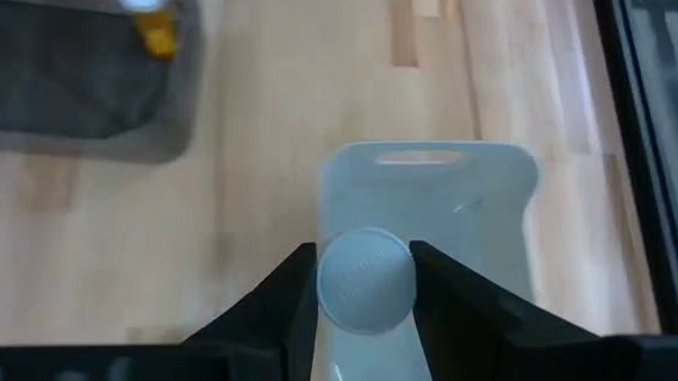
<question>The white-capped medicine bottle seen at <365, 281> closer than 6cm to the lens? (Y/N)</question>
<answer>N</answer>
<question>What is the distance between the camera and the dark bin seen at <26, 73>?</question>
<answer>28.3cm or so.</answer>
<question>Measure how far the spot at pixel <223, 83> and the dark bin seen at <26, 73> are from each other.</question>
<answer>About 14.2cm.</answer>
